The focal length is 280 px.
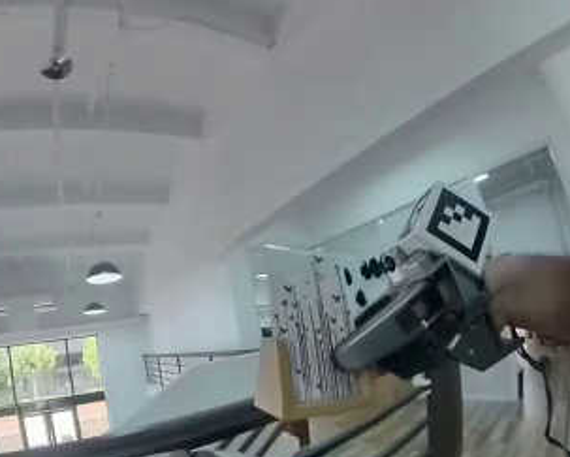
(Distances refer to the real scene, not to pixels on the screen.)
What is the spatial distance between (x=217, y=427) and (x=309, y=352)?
1.663ft

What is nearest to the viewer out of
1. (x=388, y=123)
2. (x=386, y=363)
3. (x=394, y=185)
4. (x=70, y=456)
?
(x=386, y=363)

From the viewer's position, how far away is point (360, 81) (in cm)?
200.9

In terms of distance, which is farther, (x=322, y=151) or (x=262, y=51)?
(x=262, y=51)

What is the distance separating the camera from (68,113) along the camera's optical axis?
8.263 feet

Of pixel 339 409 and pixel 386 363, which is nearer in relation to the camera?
pixel 339 409

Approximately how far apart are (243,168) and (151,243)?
3142mm

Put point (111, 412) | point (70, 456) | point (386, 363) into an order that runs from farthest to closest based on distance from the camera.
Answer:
point (111, 412)
point (70, 456)
point (386, 363)

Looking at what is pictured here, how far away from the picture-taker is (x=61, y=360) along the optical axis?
13.899ft

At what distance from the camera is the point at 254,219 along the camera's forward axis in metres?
2.876

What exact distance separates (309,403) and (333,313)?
0.267 ft

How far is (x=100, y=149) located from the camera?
3.187 metres

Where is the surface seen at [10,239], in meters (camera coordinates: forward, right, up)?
(3.534, -4.659, 0.133)

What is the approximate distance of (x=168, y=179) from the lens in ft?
14.336

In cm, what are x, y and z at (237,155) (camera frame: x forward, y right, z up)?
(305.9, -46.2, 77.7)

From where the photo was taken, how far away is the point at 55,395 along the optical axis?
386.3cm

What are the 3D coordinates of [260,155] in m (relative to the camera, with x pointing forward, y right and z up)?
(2.799, -0.211, 0.694)

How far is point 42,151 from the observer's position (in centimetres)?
273.6

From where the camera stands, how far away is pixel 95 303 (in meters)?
4.831

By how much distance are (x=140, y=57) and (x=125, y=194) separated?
2.290 meters

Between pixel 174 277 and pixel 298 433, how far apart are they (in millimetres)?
3207

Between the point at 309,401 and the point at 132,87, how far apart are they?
329.8 centimetres
